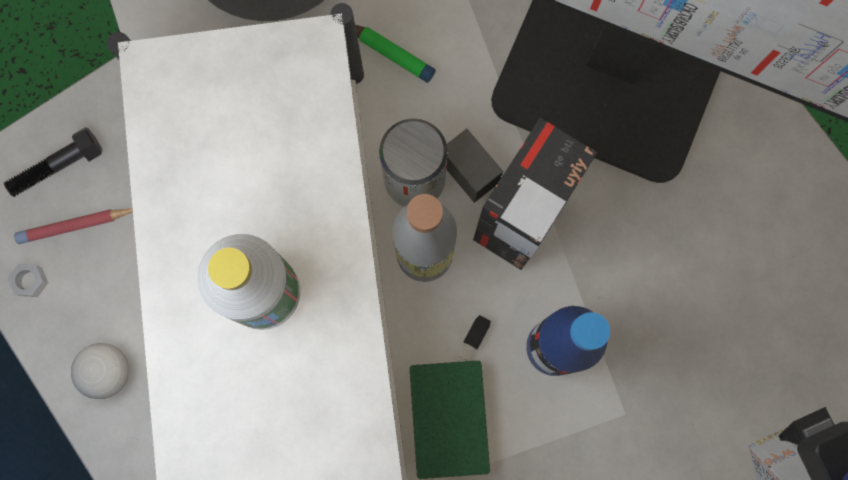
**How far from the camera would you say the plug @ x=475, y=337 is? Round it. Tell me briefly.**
Roughly 101 centimeters.

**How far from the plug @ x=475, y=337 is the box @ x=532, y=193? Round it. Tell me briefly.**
Looks like 21 centimeters.

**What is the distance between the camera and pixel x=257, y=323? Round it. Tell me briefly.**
Roughly 80 centimeters from the viewpoint.

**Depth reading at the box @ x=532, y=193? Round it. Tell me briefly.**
87 centimeters, roughly.

